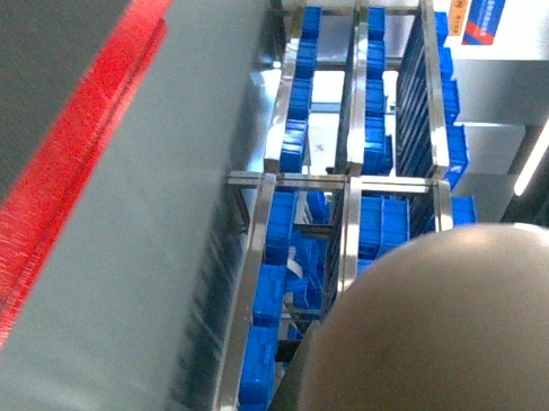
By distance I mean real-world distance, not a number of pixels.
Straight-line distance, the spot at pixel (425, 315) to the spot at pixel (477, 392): 14 millimetres.
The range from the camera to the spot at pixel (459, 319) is 69 millimetres.
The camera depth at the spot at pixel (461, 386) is 64 millimetres.
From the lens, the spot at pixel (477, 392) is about 63 millimetres away.
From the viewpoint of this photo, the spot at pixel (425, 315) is 72 millimetres away.
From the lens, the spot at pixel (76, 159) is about 230 millimetres away.
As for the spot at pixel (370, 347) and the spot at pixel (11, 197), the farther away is the spot at pixel (11, 197).
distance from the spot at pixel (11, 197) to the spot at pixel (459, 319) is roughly 175 millimetres
